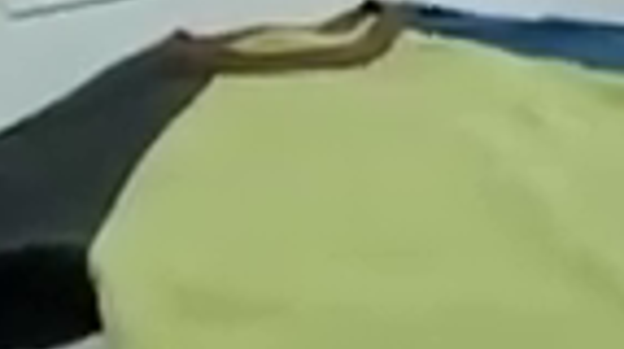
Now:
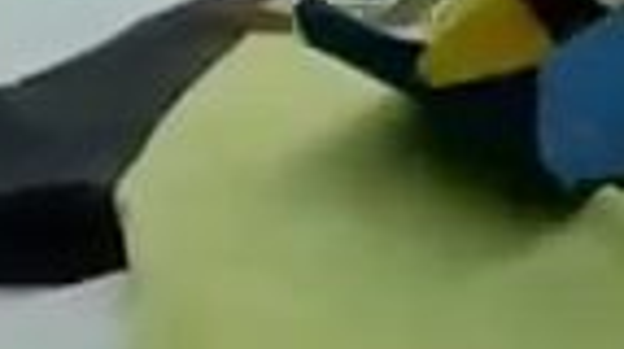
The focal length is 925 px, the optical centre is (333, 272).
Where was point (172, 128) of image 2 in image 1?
[144, 181]
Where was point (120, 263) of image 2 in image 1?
[95, 326]
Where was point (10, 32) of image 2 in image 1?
out of view
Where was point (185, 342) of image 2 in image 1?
out of view
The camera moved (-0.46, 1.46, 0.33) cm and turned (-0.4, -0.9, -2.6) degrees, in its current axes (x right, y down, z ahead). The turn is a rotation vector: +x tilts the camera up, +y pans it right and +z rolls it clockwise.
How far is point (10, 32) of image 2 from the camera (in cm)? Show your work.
Match in image 1: out of view, so can't triangulate
Depth by eye: about 44.8 cm
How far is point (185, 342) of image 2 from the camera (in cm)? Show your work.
Match in image 1: out of view, so can't triangulate
Depth by eye: about 26.9 cm
